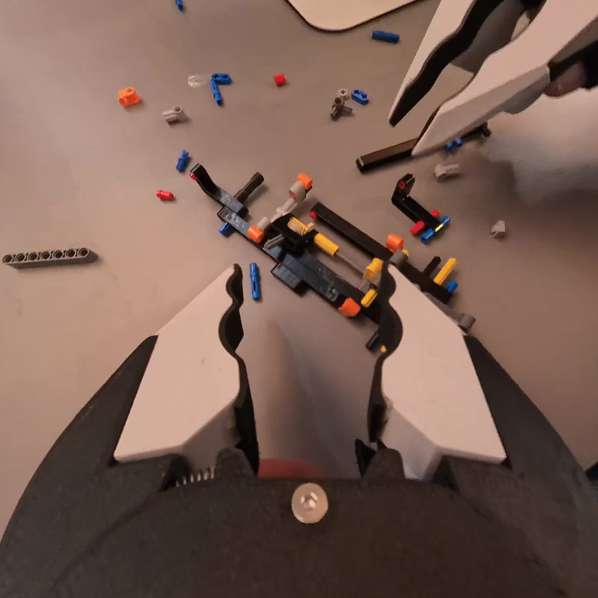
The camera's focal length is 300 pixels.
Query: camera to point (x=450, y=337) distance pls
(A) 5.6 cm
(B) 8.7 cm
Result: (B)
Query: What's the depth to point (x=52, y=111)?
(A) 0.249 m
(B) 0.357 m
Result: (A)
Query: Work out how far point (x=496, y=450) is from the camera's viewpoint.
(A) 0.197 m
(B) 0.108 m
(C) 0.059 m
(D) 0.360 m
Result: (C)
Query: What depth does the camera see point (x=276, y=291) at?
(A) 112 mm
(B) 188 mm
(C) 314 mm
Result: (B)
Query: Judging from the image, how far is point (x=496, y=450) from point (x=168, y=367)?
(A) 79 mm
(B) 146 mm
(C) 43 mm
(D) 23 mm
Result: (A)
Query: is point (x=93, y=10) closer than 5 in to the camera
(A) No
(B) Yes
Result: (A)
